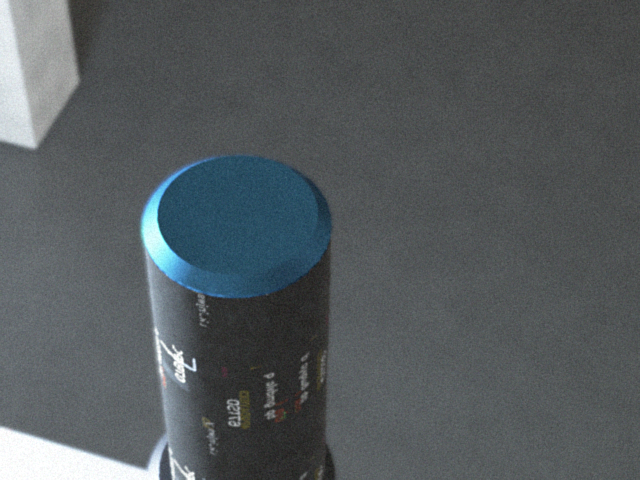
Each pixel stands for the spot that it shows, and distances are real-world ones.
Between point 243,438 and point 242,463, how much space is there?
1.4 cm

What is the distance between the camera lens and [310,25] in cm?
220.0

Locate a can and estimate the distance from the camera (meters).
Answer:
(241,318), 0.394 meters

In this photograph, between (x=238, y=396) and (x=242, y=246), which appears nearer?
(x=242, y=246)

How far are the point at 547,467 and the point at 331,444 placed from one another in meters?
0.26

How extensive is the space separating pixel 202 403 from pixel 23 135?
1628mm

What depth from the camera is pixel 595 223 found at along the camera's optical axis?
1.94 metres

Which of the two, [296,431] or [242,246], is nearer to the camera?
[242,246]

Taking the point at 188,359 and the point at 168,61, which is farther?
the point at 168,61

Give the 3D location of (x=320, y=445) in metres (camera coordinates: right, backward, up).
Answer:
(0.000, -0.471, -0.067)

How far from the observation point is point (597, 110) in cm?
208.6

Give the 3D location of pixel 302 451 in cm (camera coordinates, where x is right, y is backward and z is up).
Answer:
(-0.6, -45.8, -6.7)

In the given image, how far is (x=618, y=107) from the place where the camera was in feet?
6.86

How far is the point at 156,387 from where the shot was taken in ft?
5.75

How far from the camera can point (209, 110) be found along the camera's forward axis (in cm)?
207.4

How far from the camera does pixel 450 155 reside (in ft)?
6.63

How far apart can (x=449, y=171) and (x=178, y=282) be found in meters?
1.63

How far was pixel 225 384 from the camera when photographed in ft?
1.37
